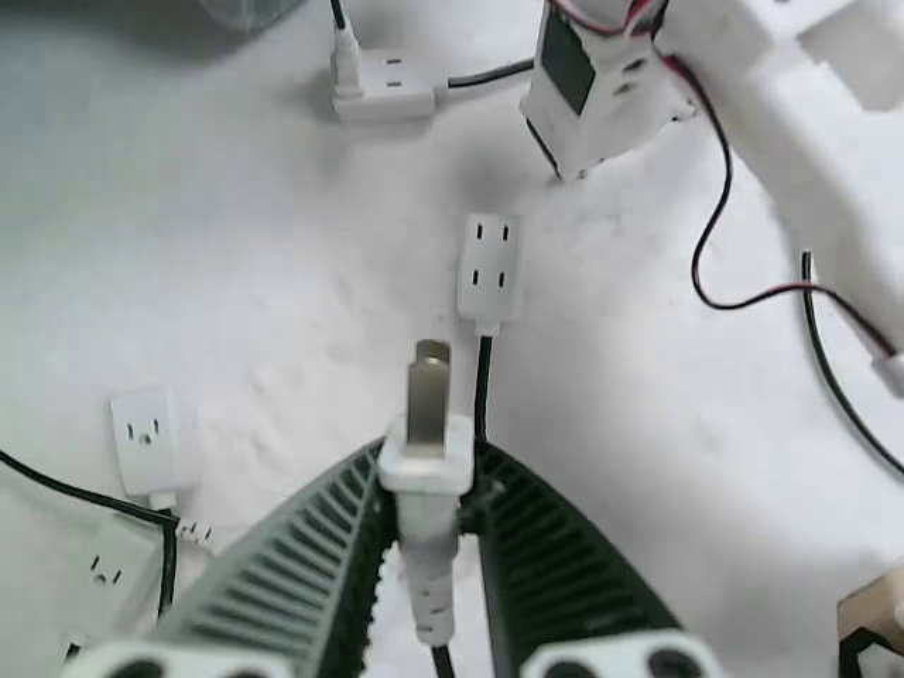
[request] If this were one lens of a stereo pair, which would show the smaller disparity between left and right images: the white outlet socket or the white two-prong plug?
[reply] The white outlet socket.
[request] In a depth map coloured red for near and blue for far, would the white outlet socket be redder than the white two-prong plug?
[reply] No.
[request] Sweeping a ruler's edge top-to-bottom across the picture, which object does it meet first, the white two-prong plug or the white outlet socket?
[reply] The white outlet socket.
